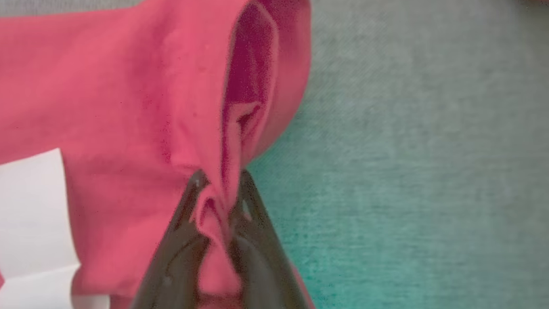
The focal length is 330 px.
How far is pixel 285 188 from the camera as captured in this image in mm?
113

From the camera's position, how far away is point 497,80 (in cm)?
12.7

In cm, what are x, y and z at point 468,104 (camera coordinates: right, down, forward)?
(6.5, -1.7, 12.4)

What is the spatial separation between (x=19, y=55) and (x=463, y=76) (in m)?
0.157

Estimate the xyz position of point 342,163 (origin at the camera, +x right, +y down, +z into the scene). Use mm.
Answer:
(22, 3, 116)

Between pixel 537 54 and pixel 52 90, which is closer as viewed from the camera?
pixel 52 90

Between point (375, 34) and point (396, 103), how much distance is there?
0.026 meters

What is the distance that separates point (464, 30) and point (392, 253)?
83 mm

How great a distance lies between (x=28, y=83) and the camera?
10.3cm

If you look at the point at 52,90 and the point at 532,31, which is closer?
the point at 52,90

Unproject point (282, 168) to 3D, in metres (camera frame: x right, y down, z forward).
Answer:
(0.002, 0.005, 0.113)

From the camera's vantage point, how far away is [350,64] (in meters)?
0.122

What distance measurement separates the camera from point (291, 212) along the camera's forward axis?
112 mm

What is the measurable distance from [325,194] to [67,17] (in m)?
0.111

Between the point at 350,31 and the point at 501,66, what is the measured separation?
0.053 meters

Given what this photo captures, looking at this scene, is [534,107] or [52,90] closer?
[52,90]

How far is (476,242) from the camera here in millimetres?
117

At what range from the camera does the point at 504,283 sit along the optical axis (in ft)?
0.381

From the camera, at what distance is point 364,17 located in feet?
0.414

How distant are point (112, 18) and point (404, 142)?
110 mm

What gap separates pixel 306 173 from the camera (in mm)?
114
